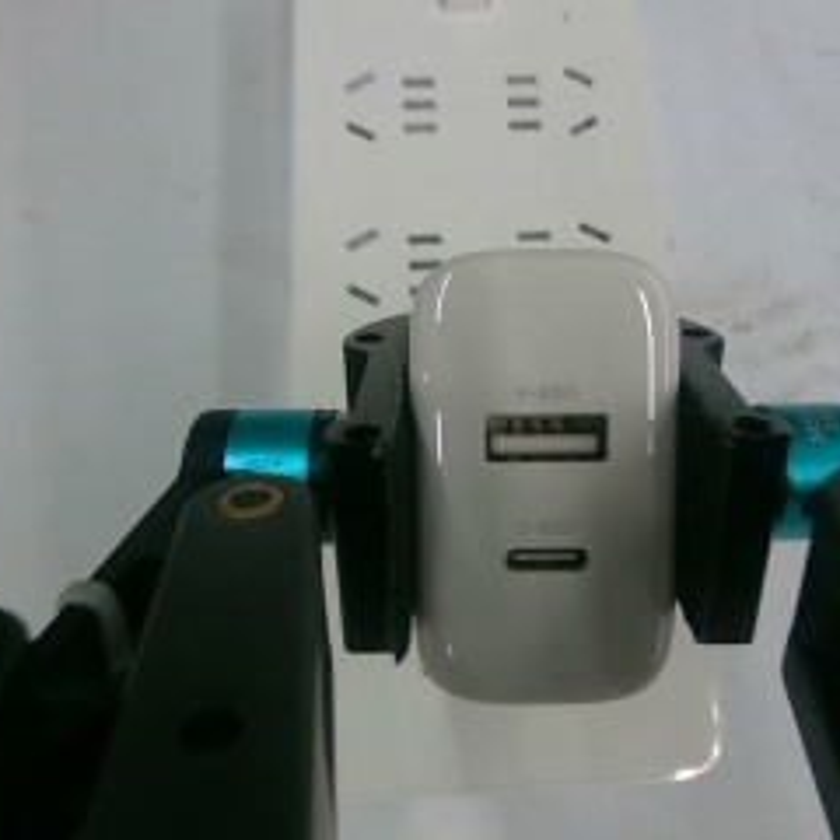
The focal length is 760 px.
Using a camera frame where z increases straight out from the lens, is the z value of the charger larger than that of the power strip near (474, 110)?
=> no
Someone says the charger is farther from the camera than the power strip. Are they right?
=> no
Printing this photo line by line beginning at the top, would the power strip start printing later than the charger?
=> no
